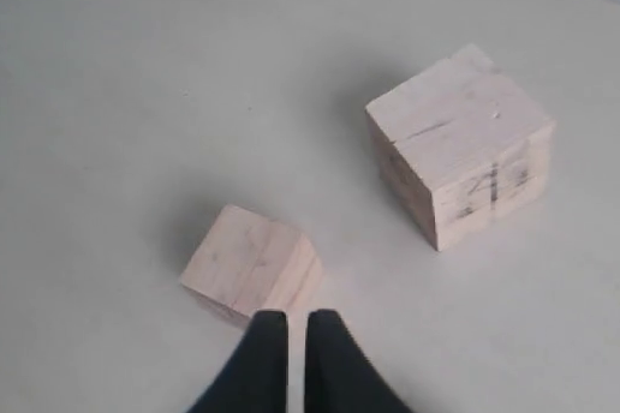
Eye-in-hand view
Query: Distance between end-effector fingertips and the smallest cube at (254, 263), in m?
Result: 0.217 meters from the fingertips.
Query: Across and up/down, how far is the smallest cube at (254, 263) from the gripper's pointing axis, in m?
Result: Shift 0.020 meters left and 0.085 meters down.
